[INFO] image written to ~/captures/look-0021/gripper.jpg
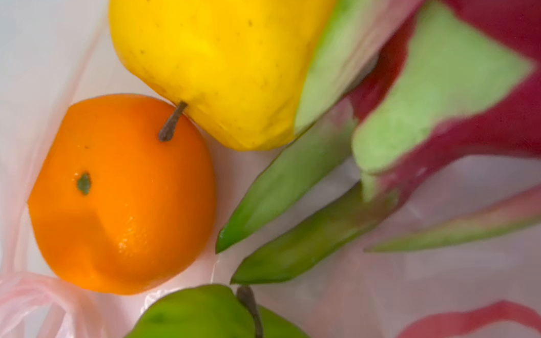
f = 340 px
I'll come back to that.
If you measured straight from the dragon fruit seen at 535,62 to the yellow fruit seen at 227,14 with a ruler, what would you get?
Close to 2.4 inches.

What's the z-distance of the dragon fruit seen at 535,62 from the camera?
I'd estimate 2.8 inches.

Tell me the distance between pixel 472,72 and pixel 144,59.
Approximately 3.0 inches.

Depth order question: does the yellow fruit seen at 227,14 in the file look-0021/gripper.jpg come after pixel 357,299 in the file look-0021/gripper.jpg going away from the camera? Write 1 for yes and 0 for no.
0

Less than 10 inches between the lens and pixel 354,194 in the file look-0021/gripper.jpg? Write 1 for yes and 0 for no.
1

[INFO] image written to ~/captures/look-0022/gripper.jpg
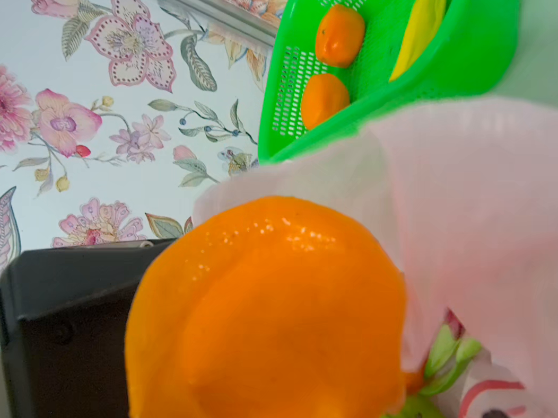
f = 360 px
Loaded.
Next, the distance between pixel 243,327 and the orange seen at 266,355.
About 0.3 inches.

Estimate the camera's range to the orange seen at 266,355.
The depth is 2.9 inches.

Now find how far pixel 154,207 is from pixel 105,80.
My estimate is 8.9 inches.

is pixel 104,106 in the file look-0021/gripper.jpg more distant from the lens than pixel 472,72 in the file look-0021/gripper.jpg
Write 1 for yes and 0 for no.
1

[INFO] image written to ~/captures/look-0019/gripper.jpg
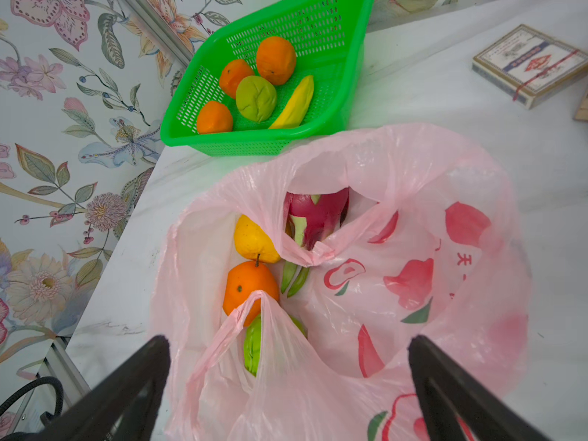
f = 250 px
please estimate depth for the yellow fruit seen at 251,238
Close to 11.9 inches.

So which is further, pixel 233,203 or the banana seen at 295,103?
The banana seen at 295,103 lies farther out.

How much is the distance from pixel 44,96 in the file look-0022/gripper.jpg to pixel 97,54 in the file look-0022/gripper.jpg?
Around 4.4 inches, point to point.

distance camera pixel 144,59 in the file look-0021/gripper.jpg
3.6 inches, roughly.

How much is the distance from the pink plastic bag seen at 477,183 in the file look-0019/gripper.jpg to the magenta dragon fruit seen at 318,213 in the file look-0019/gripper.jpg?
It comes to 5.8 inches.

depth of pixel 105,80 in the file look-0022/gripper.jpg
Approximately 26.9 inches.

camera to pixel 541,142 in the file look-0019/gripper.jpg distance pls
10.2 inches.

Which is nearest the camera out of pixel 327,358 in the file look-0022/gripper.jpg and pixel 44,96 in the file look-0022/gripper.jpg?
pixel 327,358 in the file look-0022/gripper.jpg

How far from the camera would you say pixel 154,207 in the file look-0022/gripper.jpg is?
About 27.6 inches from the camera.

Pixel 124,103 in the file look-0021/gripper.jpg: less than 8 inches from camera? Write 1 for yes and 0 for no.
1

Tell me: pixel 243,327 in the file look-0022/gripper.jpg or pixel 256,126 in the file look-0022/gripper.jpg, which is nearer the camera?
Pixel 243,327 in the file look-0022/gripper.jpg is nearer the lens.

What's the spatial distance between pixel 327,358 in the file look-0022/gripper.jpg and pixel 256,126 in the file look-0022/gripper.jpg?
It's about 29.1 inches.

